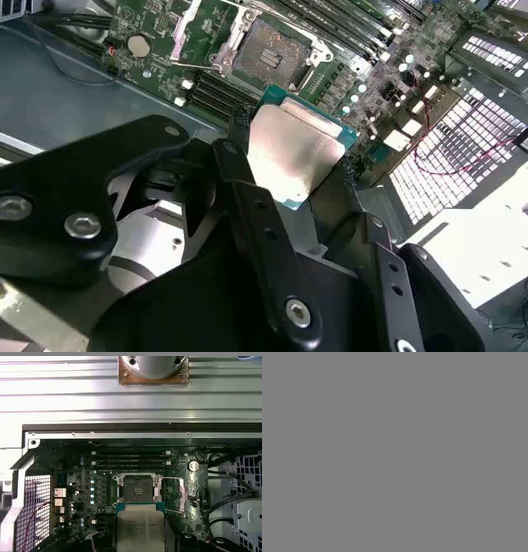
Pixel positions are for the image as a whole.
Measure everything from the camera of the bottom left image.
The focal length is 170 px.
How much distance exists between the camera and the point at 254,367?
38.1cm

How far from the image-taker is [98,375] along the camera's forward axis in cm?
38.7

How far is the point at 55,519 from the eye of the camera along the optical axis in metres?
0.32

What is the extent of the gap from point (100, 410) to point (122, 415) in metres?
0.05

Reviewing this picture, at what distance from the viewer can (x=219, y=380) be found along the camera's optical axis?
381mm

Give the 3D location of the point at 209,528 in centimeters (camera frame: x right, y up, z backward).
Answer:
(15.5, -14.7, -32.9)

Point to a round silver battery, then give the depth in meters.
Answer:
(193,465), 0.343 meters

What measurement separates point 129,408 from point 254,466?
26.8cm

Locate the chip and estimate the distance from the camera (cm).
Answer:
[140, 529], 15.2 cm

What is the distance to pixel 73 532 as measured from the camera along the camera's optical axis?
338mm

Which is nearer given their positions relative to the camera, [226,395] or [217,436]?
[217,436]

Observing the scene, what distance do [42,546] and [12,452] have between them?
0.567 ft

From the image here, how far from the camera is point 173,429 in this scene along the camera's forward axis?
0.20 m

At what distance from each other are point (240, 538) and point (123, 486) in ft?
0.84

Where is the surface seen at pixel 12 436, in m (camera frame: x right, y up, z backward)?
(-0.146, 0.022, -0.207)

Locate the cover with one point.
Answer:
(182, 495)

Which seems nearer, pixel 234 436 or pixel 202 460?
pixel 234 436

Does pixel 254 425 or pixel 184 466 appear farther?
pixel 184 466

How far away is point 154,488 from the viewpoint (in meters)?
0.34

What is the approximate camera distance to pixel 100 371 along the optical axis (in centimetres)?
38.8
